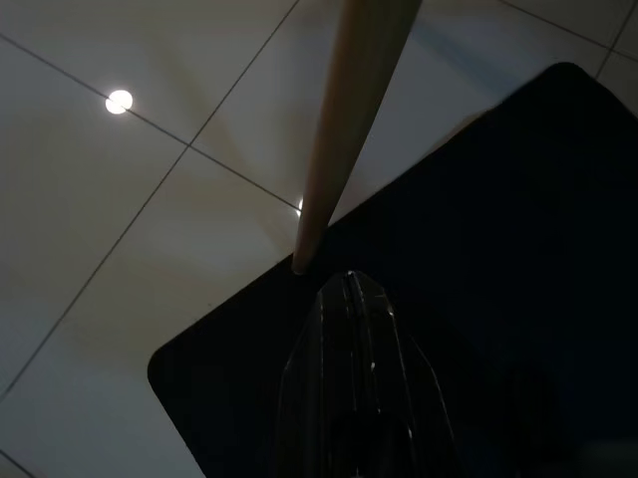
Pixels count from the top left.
What's the range from the camera to the surface at (111, 234)?

67.7 cm

Looking at this photo, what's the depth of the surface at (565, 57)?

81.4 cm

Am I right that the surface at (231, 177) is closer to the camera than the surface at (478, 51), or not?

yep

How much distance separates the camera from the surface at (222, 302)?

63.8 cm

Tell me the distance from the camera to the surface at (399, 345).

7.9 cm

Camera distance of the surface at (200, 136)?

73.1 cm

I'm wondering how far the surface at (222, 302) is from the surface at (231, 177).

22.3 cm

